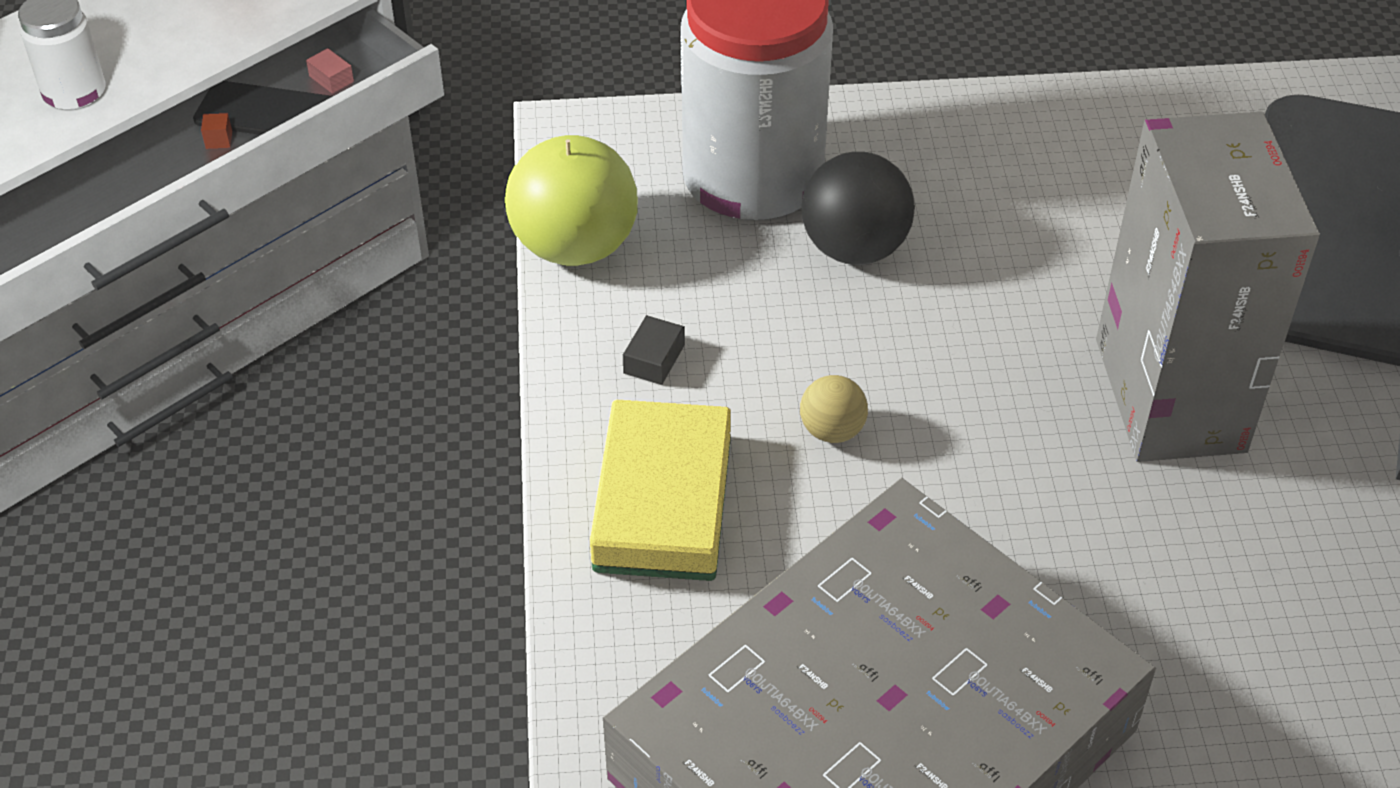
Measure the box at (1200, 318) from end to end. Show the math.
True size: about 19.0 cm
Edge pixels: (1169, 458), (1246, 112)
Size in the image = sqrt((1246 - 1169)^2 + (458 - 112)^2) = 354 px
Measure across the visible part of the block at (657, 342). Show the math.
True size: about 3.7 cm
Edge pixels: (638, 377), (669, 322)
Size in the image = sqrt((669 - 638)^2 + (377 - 322)^2) = 63 px
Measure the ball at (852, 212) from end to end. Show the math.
True size: about 6.5 cm
Edge pixels: (818, 248), (897, 168)
Size in the image = sqrt((897 - 818)^2 + (248 - 168)^2) = 112 px
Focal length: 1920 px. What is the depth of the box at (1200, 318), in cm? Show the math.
Depth = focal length * true size / size in the image = 1920 * 19.0 / 354 = 103.1 cm
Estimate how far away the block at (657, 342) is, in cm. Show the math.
Depth = focal length * true size / size in the image = 1920 * 3.7 / 63 = 112.8 cm
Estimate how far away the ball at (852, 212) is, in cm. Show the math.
Depth = focal length * true size / size in the image = 1920 * 6.5 / 112 = 111.4 cm
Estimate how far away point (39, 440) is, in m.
2.155
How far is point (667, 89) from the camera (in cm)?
268.8
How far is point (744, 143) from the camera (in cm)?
112.1
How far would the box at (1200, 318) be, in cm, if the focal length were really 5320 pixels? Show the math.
Depth = focal length * true size / size in the image = 5320 * 19.0 / 354 = 285.5 cm
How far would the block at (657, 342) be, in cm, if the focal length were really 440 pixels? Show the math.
Depth = focal length * true size / size in the image = 440 * 3.7 / 63 = 25.8 cm
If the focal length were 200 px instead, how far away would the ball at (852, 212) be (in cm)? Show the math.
Depth = focal length * true size / size in the image = 200 * 6.5 / 112 = 11.6 cm
